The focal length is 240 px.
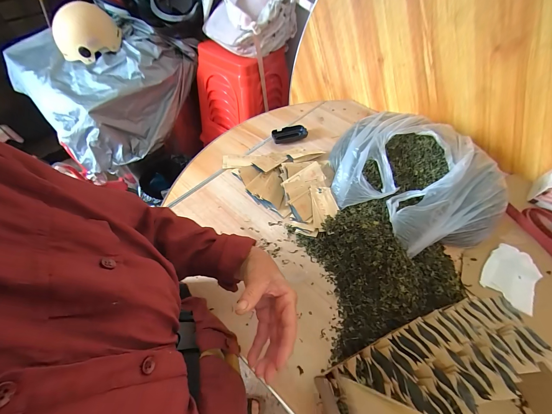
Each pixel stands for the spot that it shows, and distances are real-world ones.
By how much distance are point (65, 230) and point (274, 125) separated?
67.7 cm

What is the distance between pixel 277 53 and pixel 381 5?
1.468ft

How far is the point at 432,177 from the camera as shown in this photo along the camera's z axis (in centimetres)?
60.0

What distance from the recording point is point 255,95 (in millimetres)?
1074

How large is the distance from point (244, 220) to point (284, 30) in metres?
0.880

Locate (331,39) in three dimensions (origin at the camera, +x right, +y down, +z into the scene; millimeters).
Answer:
(195, -590, 850)

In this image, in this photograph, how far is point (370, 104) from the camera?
2.872 ft

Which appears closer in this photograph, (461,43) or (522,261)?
(522,261)

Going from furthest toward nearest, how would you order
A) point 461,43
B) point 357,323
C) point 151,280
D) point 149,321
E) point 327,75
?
1. point 327,75
2. point 461,43
3. point 357,323
4. point 151,280
5. point 149,321

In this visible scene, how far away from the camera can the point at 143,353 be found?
0.625 ft

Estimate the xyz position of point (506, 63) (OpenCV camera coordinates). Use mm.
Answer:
(601, -374, 631)

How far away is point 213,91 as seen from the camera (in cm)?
110.1

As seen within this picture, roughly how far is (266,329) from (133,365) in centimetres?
17.9

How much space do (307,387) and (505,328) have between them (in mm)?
319

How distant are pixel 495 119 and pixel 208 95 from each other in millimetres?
1081

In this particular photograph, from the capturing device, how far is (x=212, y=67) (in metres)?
1.046

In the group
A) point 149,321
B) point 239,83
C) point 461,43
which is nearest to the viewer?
point 149,321

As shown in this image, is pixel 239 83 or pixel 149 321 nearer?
pixel 149 321

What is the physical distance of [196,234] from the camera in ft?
1.168

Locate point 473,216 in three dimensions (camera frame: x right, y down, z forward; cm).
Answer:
(41.6, 2.0, 50.8)

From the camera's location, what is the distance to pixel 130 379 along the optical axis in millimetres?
175

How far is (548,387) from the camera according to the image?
0.378 meters

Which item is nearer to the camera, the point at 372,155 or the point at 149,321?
the point at 149,321
